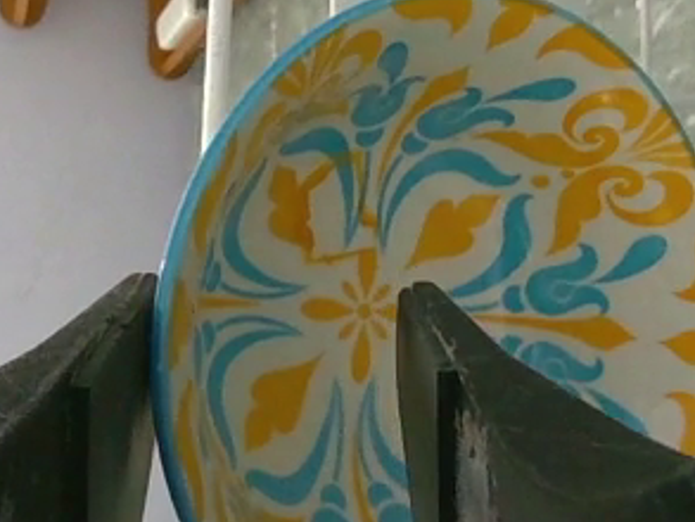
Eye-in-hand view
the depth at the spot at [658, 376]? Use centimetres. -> 18.5
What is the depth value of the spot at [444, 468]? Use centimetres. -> 11.1
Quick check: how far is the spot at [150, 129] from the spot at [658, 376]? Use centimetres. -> 77.4
